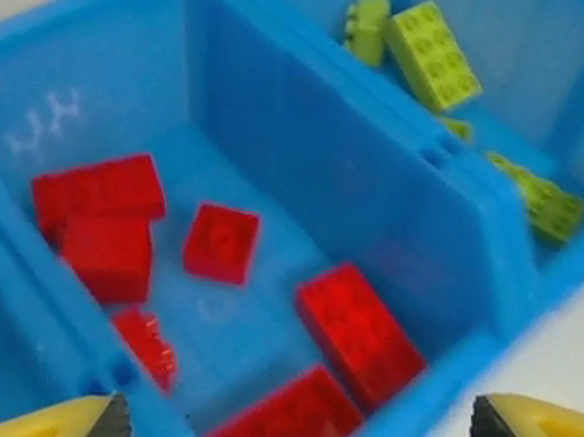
If the photo were rotated 90 degrees clockwise, which would be further left: the red lego @ [366, 343] or the lime green brick @ [436, 69]?
A) the lime green brick B) the red lego
=> B
To put the lime green brick @ [436, 69] at the image centre by sliding the object itself, should it move right or left?
A) right B) left
=> B
